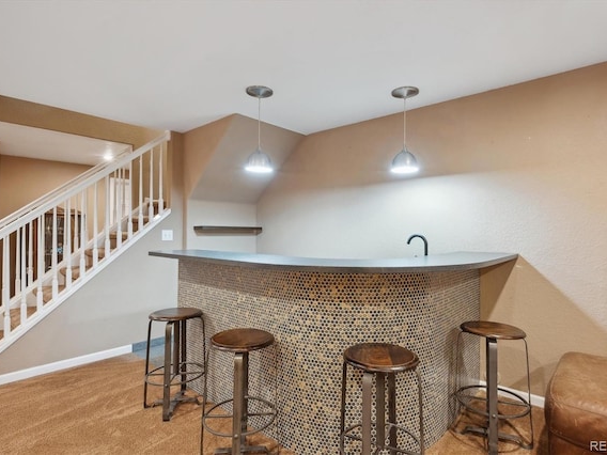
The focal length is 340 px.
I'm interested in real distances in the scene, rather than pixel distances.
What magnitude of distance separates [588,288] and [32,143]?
608 cm

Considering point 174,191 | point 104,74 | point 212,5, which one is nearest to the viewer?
point 212,5

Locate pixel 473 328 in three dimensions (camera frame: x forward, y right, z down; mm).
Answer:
(2045, 1050, 621)

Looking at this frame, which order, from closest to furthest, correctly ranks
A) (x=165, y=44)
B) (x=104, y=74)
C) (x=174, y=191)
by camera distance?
(x=165, y=44) → (x=104, y=74) → (x=174, y=191)

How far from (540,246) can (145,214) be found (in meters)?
4.23

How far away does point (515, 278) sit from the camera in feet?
8.35

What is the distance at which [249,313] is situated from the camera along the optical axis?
2255mm

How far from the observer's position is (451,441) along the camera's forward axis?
2045 millimetres

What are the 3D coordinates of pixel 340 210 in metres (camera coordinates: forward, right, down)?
(3.79, 0.42, -0.19)

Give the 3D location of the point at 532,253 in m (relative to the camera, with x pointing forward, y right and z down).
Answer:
(2.48, 1.72, 0.20)

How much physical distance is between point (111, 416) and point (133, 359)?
3.74 feet

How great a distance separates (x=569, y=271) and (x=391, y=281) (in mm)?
1440

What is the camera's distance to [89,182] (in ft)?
11.0

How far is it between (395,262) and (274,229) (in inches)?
106

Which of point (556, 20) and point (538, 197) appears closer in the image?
point (556, 20)

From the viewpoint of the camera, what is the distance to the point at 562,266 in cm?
235

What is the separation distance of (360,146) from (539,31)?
6.13 ft

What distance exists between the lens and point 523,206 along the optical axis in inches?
99.2

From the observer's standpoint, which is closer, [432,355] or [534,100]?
[432,355]

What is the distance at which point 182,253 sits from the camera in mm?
2598

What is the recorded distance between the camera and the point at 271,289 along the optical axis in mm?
2116

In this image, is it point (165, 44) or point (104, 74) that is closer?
point (165, 44)

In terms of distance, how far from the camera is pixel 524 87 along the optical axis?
2.54 meters
